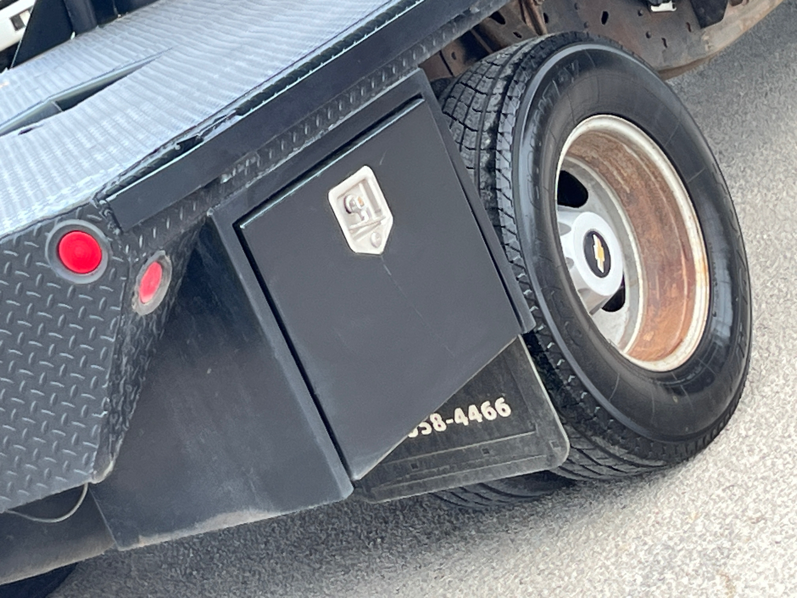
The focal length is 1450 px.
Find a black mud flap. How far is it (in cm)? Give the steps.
Location: (476, 434)
Endpoints: (363, 497), (547, 396)
Size in pixels = sqrt((547 - 363)^2 + (497 - 396)^2) = 210 px
True size ≈ 33.8 cm
Depth = focal length * true size / size in pixels = 1450 * 33.8 / 210 = 233.4 cm
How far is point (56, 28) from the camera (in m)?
2.77
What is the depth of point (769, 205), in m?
3.25
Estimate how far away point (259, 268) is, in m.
1.90
